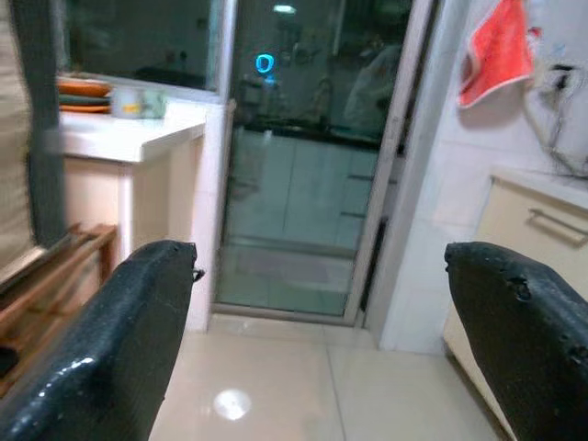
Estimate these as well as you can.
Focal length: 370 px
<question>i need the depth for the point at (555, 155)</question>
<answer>104.8 centimeters.</answer>
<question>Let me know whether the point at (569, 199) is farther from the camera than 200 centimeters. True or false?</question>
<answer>False.</answer>
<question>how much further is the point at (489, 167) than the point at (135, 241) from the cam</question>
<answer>36.7 centimeters.</answer>
